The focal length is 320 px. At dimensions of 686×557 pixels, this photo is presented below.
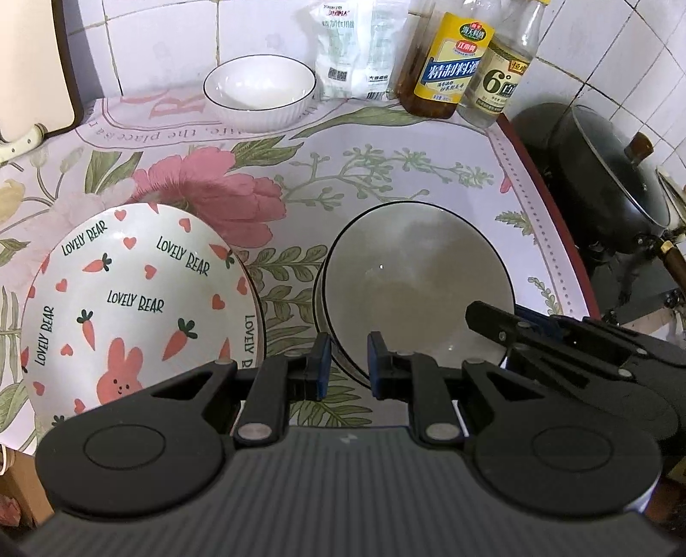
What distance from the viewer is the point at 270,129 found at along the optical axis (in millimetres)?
307

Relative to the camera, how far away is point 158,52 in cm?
29.3

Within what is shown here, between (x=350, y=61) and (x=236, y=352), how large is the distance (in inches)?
13.10

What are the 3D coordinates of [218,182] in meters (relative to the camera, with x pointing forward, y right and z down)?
(0.289, -0.124, -0.080)

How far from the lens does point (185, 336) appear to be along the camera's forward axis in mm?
200

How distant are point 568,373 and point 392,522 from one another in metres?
0.105

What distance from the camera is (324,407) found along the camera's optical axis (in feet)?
0.723

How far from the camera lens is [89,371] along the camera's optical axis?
17.1 cm

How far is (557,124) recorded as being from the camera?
398 millimetres

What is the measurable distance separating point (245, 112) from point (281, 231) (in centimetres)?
11.8

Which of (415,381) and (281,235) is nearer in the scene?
(415,381)

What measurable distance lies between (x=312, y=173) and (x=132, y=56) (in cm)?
30.7

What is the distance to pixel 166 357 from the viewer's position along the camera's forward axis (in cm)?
19.1

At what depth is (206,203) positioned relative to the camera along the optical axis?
0.908ft

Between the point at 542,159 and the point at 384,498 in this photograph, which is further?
the point at 542,159

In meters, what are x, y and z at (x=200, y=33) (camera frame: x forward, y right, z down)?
(0.288, -0.180, -0.286)

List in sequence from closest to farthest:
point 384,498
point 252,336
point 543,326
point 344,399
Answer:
point 384,498 → point 543,326 → point 252,336 → point 344,399

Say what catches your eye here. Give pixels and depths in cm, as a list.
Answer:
- grey black-rimmed bowl (411, 283): 21.3 cm
- white packet (355, 47): 31.3 cm
- black lidded pot (608, 180): 30.5 cm
- small white ribbed bowl (261, 92): 32.9 cm
